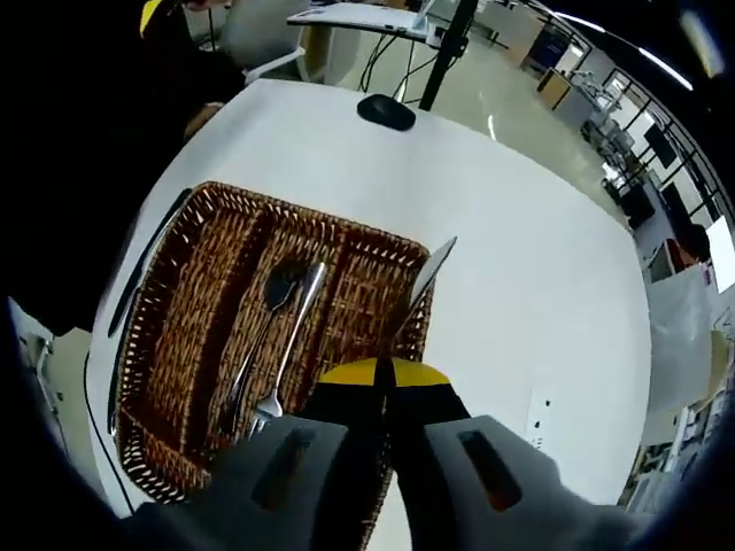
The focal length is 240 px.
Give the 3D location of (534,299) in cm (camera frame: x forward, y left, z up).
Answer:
(27.2, -20.5, -5.7)

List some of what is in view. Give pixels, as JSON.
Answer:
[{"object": "knife", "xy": [426, 282]}]

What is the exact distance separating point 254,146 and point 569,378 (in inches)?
21.98

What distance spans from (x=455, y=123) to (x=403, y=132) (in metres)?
0.13

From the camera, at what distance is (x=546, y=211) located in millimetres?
355

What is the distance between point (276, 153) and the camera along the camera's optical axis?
0.29m

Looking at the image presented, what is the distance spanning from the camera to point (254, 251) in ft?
0.70

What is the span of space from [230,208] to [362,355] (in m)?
0.21

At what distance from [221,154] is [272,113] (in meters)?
0.12

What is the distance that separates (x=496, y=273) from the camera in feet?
0.90

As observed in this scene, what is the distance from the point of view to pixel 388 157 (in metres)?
0.32

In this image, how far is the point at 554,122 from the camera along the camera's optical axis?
283.0 centimetres

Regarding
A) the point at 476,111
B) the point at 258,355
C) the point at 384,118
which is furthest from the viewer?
the point at 476,111

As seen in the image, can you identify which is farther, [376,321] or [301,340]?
[376,321]

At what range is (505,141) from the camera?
6.381ft

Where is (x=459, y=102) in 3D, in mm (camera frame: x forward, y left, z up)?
(2080, -839, 1613)

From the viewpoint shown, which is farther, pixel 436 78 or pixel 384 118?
pixel 436 78

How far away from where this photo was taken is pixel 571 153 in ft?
8.09
